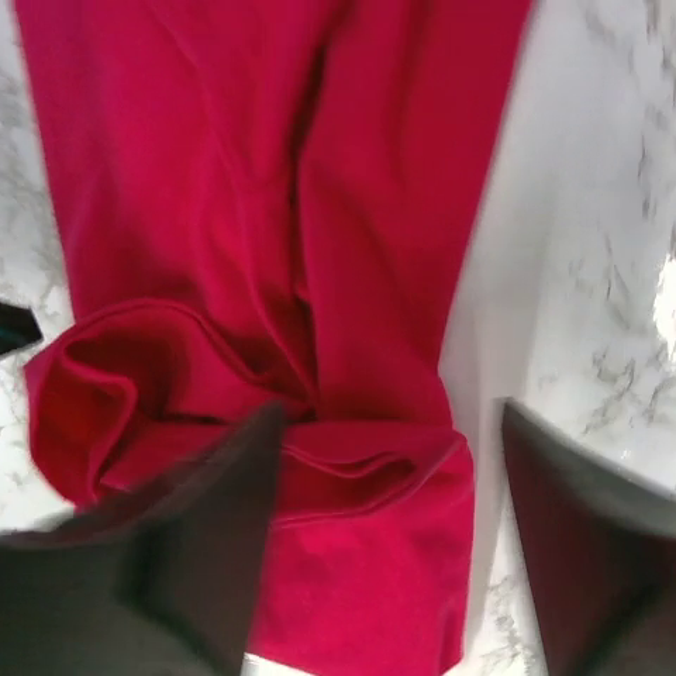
fingers to the cloth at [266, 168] forward along the tool axis - 80 millimeters.
the cloth left/right from fingers - Left 41 millimeters.
